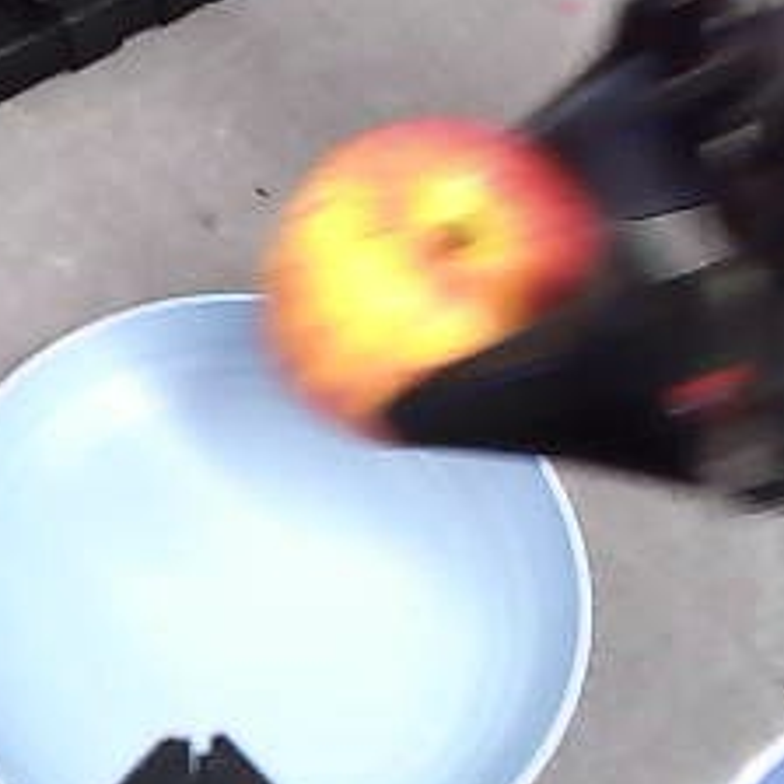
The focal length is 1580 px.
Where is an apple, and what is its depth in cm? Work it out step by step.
Location: (435, 236)
Endpoints: (273, 353), (552, 154)
Size in pixels = √((552 - 273)² + (353 - 154)²) = 343 px
True size ≈ 7.4 cm
Depth = focal length · true size / size in pixels = 1580 · 7.4 / 343 = 34.1 cm
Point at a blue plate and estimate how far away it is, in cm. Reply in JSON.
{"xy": [162, 554], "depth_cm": 49.0}
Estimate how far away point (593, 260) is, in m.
0.33
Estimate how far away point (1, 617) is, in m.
0.48
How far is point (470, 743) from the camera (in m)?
0.46
